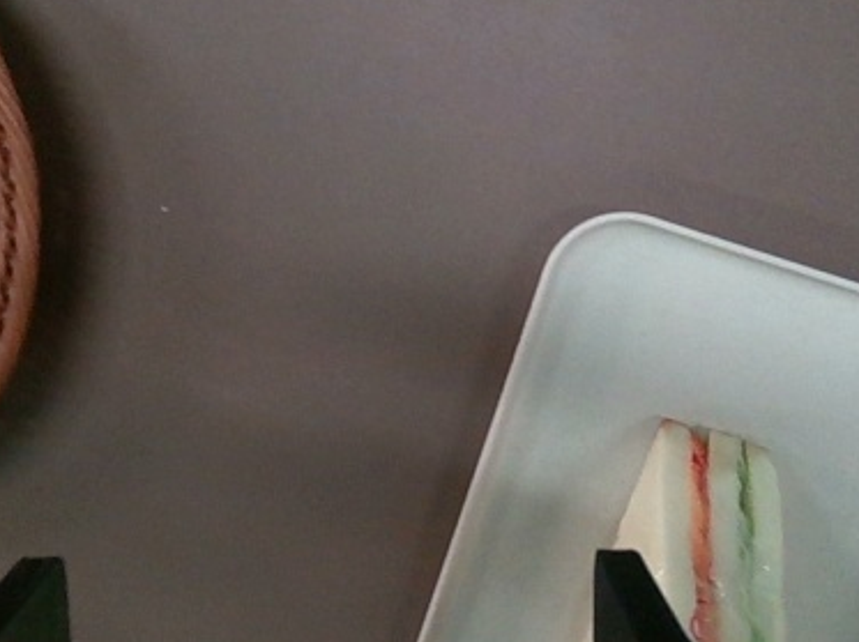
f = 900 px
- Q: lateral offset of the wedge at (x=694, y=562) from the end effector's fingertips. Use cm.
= right 13.0
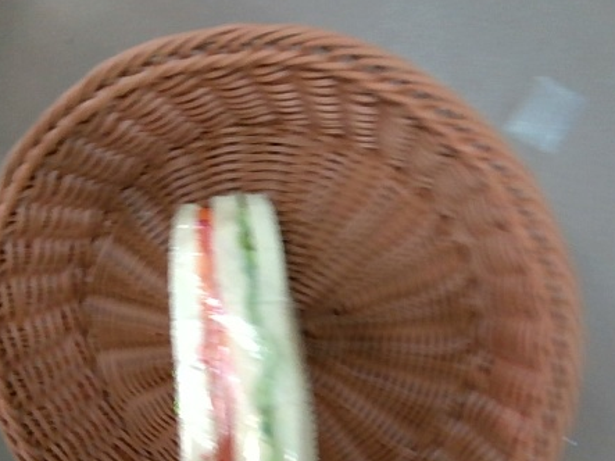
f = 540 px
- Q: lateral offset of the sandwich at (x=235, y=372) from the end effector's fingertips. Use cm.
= left 1.5
